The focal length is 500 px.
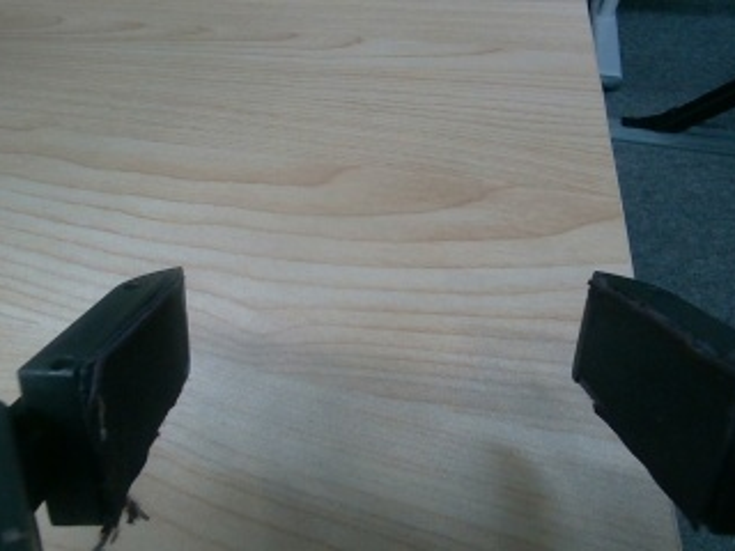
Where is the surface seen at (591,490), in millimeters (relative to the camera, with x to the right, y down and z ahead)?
(49, 47, 113)

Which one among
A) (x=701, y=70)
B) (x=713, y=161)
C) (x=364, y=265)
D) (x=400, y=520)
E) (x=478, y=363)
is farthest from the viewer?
(x=701, y=70)

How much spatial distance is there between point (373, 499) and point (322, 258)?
0.07 meters

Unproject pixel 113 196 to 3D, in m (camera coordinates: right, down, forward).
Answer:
(-0.091, -0.028, 0.171)

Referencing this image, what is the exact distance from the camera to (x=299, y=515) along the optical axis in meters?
0.11

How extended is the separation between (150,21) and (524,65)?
7.60 inches

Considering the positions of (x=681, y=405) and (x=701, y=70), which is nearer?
(x=681, y=405)

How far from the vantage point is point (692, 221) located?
40.32 inches

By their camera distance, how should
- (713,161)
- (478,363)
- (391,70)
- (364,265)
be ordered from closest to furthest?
1. (478,363)
2. (364,265)
3. (391,70)
4. (713,161)

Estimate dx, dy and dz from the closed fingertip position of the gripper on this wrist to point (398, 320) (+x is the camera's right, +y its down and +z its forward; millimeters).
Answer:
(8, 4, 27)

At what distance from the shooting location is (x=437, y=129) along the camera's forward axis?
0.20 meters

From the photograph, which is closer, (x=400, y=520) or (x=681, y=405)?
(x=681, y=405)

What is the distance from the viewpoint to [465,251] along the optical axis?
156 millimetres

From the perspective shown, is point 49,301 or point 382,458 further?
point 49,301

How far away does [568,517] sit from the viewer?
0.11 meters

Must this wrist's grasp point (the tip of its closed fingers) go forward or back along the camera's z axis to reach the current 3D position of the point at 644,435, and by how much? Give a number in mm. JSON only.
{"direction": "back", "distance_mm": 32}

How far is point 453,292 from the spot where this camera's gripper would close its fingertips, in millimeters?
41

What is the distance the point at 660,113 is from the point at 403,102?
121.4 cm

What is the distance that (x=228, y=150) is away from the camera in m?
0.19

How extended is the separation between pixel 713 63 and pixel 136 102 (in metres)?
1.64

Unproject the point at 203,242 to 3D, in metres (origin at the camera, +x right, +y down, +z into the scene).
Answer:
(-0.053, -0.011, 0.157)

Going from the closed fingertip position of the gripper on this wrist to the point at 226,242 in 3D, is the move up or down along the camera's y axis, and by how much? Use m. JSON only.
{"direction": "up", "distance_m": 0.019}

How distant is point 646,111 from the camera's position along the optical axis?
1249 millimetres

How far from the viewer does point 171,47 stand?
0.24 metres

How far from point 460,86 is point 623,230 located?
9.5cm

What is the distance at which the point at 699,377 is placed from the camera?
0.226 feet
